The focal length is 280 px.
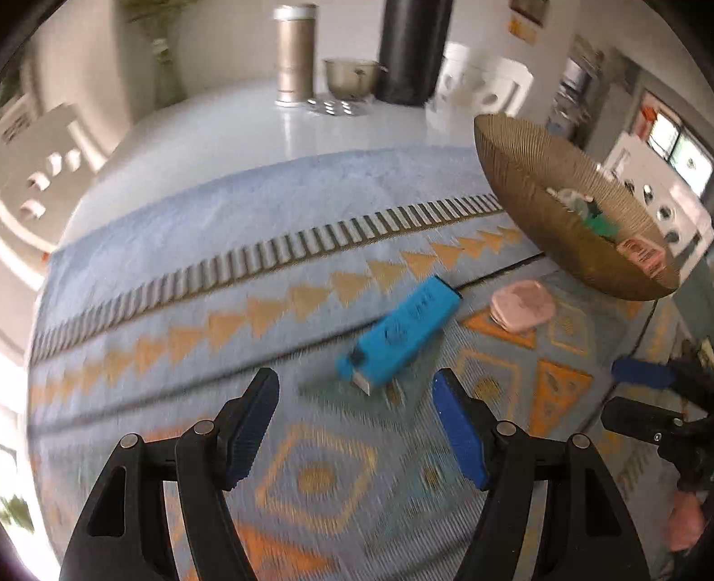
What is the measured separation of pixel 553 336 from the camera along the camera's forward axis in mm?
157

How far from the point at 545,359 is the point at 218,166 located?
1.117 ft

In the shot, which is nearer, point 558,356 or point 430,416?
point 430,416

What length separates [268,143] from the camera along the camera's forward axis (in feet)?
0.937

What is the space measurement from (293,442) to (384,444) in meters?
0.042

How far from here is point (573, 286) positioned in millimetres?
189

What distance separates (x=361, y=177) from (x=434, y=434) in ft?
0.712

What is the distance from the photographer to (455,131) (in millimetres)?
375

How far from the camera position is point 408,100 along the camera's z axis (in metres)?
0.425

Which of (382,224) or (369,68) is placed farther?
(369,68)

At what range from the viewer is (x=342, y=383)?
5.18 inches

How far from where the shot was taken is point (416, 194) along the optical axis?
0.235 m

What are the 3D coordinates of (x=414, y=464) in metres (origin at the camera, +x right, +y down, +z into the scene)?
(0.027, 0.080, 0.109)

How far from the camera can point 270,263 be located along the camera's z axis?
173 mm

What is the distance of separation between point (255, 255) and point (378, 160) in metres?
0.170

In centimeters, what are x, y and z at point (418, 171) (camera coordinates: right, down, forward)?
(6.3, -12.2, 26.2)

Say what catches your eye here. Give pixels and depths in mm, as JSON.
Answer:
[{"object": "pink rounded case", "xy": [521, 306], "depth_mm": 157}, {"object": "ribbed golden bowl", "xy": [527, 187], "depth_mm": 147}, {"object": "patterned cloth", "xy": [219, 252], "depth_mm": 176}]

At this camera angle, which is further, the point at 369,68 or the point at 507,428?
the point at 369,68
